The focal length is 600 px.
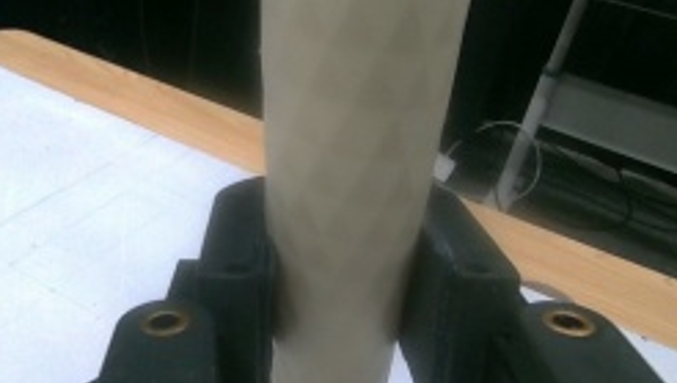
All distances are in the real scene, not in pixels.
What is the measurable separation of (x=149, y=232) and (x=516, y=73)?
1477 mm

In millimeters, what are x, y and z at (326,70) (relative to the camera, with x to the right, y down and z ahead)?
(-2, -14, 69)

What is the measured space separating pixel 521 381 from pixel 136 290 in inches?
9.88

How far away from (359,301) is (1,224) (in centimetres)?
28.9

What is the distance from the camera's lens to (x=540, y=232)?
0.421 m

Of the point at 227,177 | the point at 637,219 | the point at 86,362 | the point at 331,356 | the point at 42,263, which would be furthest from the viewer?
the point at 637,219

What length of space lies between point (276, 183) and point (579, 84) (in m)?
1.594

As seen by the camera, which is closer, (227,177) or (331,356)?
(331,356)

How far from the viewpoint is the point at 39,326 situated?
25.9 centimetres

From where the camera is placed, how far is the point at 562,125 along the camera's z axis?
5.238 feet

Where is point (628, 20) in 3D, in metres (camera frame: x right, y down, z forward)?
(0.661, -0.390, 1.450)

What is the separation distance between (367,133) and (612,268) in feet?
1.229

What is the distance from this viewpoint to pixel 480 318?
0.078 meters

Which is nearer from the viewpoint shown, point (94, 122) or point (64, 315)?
point (64, 315)

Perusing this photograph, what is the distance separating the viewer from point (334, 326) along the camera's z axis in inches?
3.55

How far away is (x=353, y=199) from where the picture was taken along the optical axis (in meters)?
0.078

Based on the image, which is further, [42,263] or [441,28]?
[42,263]

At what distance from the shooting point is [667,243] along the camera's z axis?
5.568ft

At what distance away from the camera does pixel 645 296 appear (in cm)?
38.2

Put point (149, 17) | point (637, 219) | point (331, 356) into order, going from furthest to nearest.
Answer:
1. point (637, 219)
2. point (149, 17)
3. point (331, 356)

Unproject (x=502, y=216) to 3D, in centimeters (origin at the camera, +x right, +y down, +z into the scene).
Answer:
(11.3, 1.8, 43.1)

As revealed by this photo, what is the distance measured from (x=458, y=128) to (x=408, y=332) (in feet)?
5.785

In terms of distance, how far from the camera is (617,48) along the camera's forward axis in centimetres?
148.4
